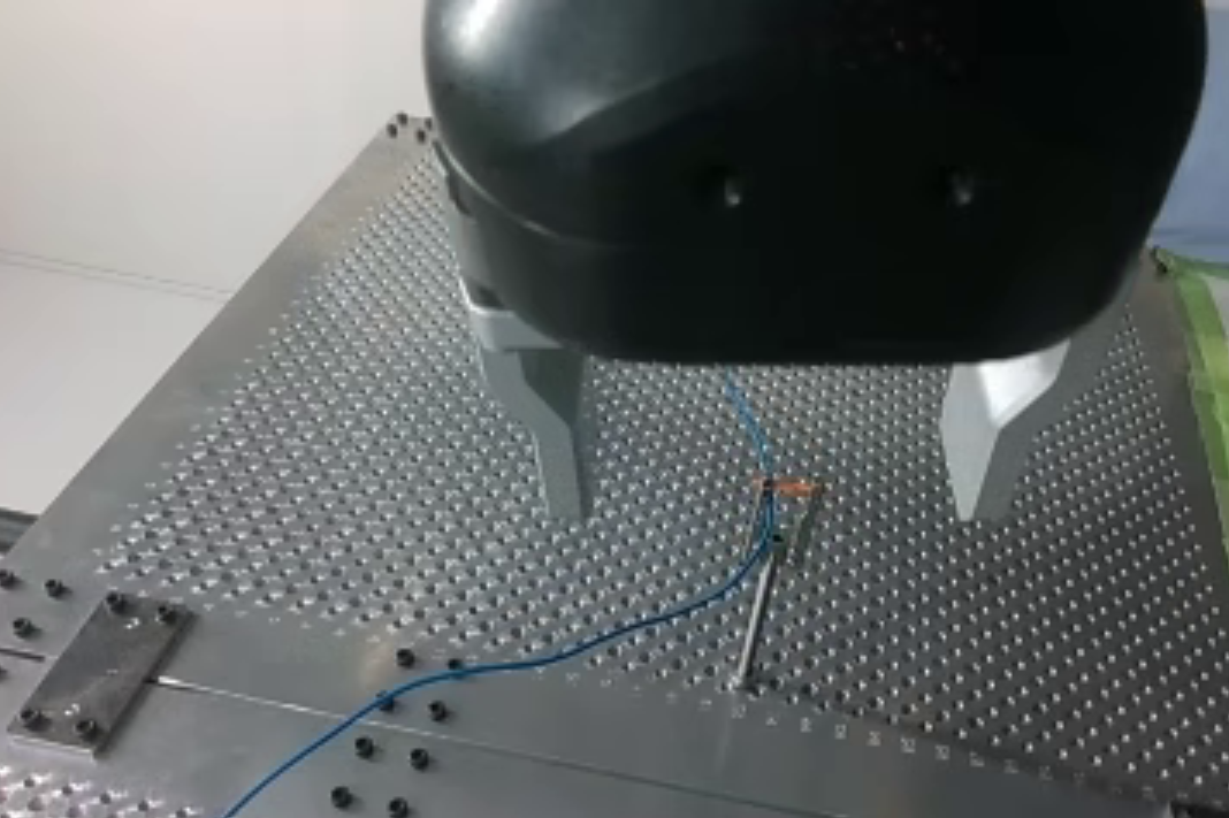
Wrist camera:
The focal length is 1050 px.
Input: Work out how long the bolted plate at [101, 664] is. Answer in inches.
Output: 3.7 inches.
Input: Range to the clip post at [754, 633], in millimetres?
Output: 602 millimetres.
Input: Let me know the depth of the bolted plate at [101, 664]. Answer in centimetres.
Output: 58.3 centimetres.
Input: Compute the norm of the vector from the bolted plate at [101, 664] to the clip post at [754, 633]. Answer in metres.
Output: 0.363 metres.
